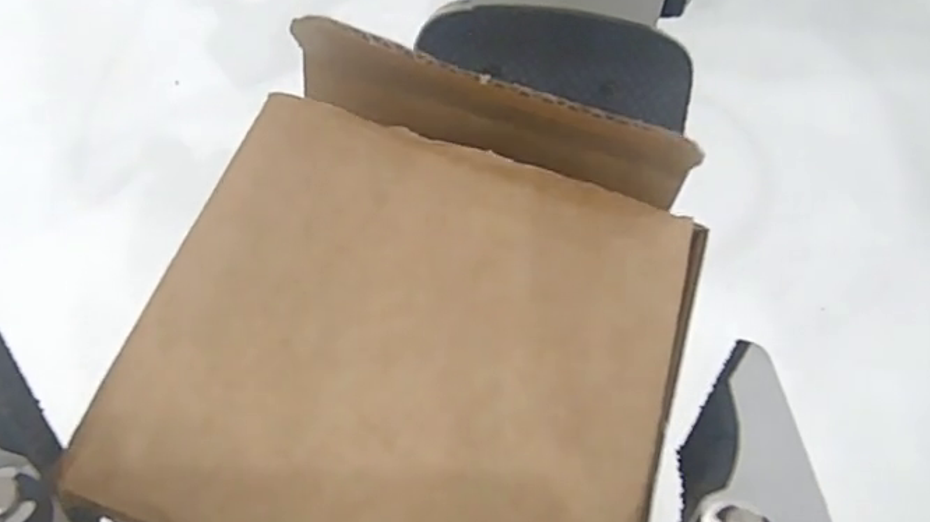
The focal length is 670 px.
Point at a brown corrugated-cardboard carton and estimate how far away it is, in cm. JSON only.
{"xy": [395, 387], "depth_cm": 9.8}
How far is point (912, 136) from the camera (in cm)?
23.6
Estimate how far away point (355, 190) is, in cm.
11.6
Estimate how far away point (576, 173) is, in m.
0.118
